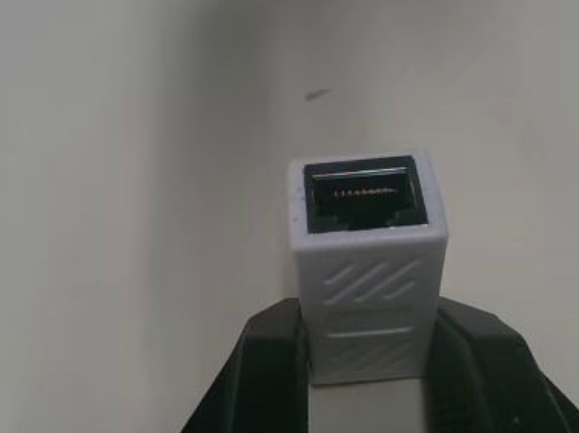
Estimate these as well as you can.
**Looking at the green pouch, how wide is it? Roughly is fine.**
No green pouch in view.

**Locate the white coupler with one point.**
366,254

